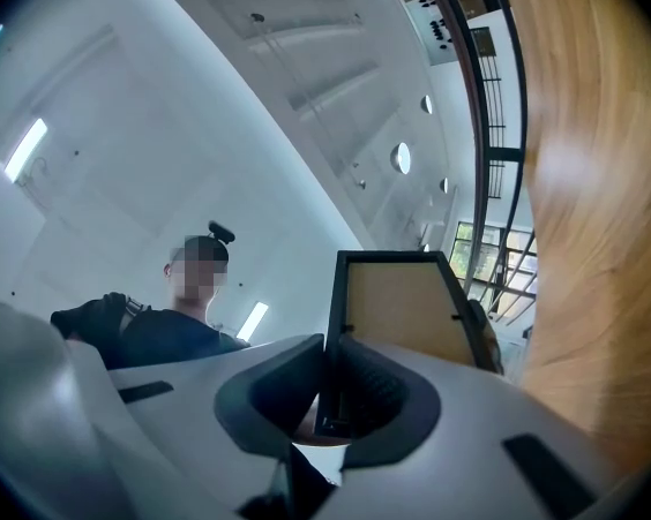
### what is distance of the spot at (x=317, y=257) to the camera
3.1m.

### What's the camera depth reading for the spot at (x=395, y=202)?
4.4m.

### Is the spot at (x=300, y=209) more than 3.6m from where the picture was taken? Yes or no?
No.

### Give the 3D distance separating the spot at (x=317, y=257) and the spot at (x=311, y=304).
0.9m.

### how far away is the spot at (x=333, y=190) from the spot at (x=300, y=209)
0.8m.

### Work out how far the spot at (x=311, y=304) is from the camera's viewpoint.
3.2m.

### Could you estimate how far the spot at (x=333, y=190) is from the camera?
1.6m.

